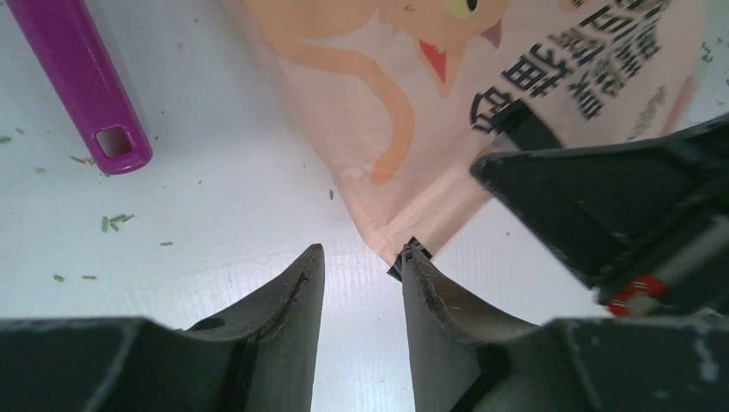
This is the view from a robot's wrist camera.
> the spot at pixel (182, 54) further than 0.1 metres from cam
yep
